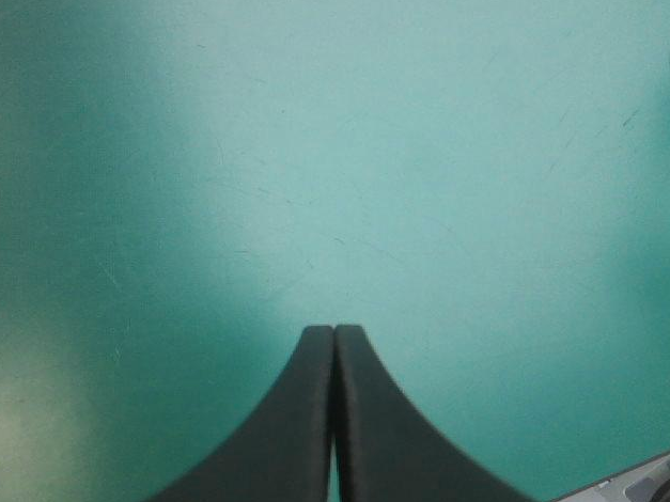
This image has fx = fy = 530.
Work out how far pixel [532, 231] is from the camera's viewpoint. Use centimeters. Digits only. 36.8
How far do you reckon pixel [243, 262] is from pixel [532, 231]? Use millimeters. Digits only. 199
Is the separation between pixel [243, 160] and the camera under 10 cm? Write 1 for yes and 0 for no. 0
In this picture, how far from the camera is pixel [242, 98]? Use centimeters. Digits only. 33.8
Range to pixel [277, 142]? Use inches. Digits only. 13.6
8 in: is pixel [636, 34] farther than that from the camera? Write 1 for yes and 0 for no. 1
